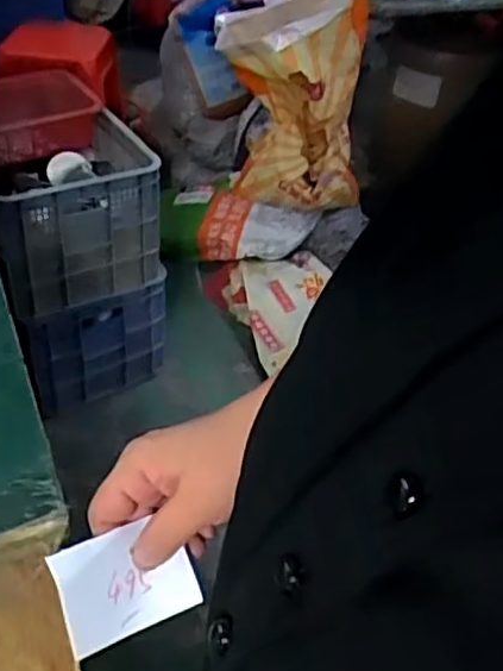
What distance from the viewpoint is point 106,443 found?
4.921 ft

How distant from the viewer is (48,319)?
58.04 inches

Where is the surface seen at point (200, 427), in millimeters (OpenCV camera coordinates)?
(-28, 49, 401)

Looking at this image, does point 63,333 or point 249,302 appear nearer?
point 63,333

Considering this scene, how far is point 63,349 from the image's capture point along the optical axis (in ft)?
5.03

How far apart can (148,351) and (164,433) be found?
1.29m

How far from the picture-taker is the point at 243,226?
6.559 ft

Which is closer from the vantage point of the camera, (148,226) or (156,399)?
(148,226)

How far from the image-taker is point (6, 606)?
0.57 meters

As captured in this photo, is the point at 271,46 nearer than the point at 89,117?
No

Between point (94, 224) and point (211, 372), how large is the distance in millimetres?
519

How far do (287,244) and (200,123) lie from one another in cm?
48.3

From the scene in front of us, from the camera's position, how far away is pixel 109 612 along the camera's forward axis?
1.260 feet

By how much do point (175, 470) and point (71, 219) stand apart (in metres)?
1.07

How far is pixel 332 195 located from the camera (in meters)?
2.00

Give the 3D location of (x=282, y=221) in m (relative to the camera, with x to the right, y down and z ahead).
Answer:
(0.083, -0.307, 2.019)

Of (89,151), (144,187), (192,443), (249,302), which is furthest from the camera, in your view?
(249,302)

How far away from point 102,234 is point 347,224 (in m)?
0.86

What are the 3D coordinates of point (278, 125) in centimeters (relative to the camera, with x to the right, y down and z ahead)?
(6.8, -52.8, 187.8)

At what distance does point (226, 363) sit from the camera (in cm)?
182.3

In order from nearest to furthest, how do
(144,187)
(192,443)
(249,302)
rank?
(192,443) → (144,187) → (249,302)

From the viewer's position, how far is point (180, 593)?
1.311 feet

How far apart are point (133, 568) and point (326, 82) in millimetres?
1519
